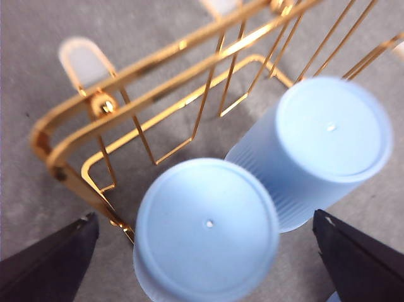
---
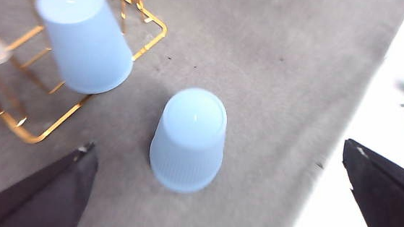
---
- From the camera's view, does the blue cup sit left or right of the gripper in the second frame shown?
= left
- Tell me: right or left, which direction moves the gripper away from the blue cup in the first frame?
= left
